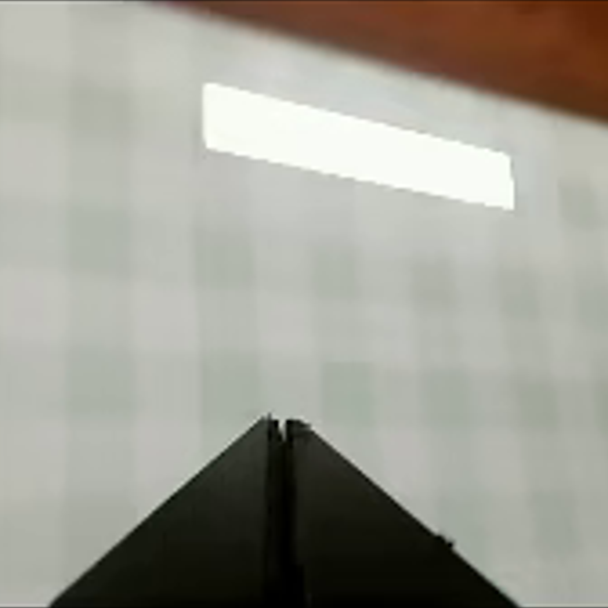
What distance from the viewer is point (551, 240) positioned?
0.64 metres

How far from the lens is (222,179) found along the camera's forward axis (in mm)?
519

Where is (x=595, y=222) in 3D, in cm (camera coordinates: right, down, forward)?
(22.3, -6.3, 66.9)

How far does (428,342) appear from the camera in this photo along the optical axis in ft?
1.85

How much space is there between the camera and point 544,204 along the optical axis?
64.8cm

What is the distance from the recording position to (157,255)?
48.9 cm

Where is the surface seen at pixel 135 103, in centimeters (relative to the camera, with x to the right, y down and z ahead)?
(-9.8, -11.7, 50.7)

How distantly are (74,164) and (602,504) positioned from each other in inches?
16.03

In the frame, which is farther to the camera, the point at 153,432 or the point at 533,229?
the point at 533,229

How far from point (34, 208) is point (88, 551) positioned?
18.1cm

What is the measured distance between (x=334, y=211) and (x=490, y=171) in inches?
5.66

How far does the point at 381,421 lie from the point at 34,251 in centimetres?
22.6

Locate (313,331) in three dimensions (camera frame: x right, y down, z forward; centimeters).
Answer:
(0.5, 1.6, 52.6)

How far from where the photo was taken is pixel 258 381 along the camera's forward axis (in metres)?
0.50

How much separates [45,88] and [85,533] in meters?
0.24

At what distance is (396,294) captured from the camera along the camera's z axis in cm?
56.2

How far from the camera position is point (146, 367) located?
18.53 inches

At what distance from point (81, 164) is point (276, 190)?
12.0 centimetres

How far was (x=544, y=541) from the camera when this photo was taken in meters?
0.56
